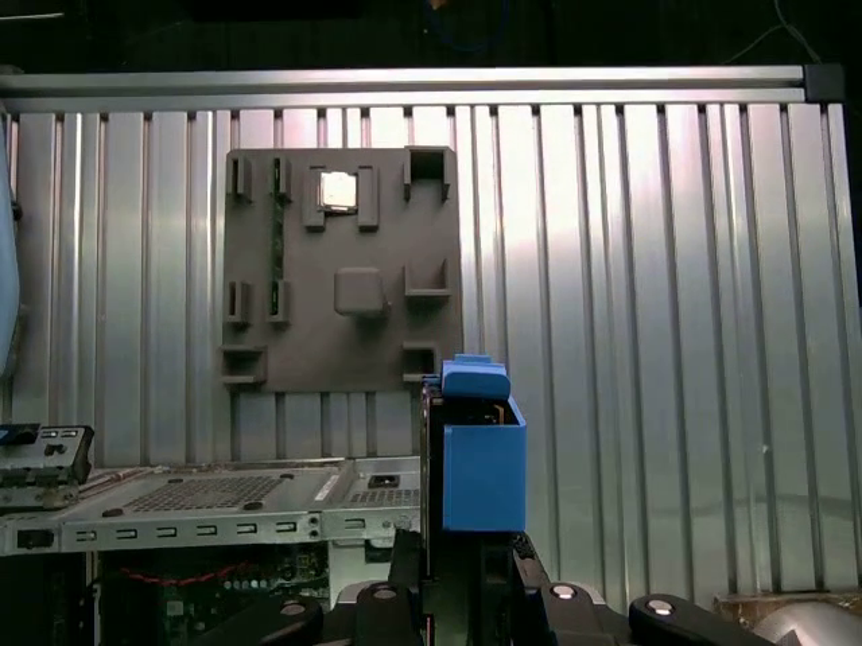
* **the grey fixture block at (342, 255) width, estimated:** 205 mm
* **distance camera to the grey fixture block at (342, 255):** 468 mm
